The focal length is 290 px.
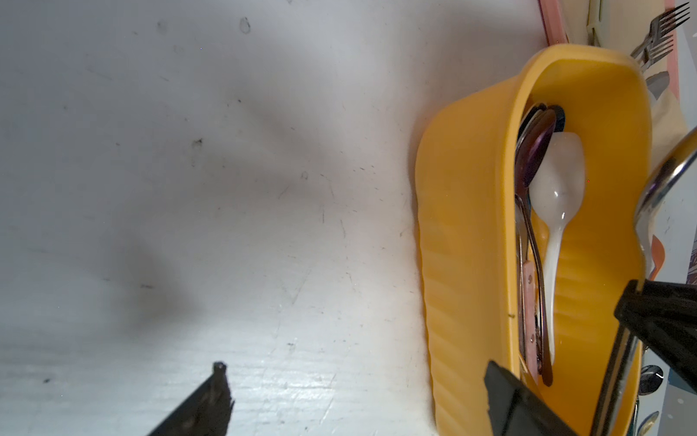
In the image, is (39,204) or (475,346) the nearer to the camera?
(39,204)

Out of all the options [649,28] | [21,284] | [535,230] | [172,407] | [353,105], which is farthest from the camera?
[649,28]

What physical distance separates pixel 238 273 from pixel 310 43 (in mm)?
100

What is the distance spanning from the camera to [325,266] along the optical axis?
0.15 meters

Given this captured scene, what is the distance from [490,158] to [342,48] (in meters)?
0.08

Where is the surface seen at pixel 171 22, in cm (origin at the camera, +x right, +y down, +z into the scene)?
(-6.3, -6.5, 10.6)

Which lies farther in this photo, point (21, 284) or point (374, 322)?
point (374, 322)

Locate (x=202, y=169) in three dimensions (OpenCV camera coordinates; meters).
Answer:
(-0.056, -0.018, 0.115)

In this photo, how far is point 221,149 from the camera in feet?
0.39

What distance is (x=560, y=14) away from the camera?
219mm

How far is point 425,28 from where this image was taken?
0.539 ft

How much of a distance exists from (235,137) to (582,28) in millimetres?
307

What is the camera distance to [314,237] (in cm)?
14.1

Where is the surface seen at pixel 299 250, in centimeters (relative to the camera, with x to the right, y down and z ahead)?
(-2.2, 1.4, 13.8)

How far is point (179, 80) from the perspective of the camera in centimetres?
10.9

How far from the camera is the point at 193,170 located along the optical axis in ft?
0.37

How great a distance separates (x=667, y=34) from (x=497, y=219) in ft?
1.46

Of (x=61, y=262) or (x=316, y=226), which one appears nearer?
(x=61, y=262)

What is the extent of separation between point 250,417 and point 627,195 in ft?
0.87

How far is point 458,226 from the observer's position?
0.438 feet

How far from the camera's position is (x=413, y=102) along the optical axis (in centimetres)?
16.5

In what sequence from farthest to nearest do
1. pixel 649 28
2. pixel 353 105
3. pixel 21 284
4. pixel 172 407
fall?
pixel 649 28
pixel 353 105
pixel 172 407
pixel 21 284

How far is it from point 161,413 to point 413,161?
6.27 inches
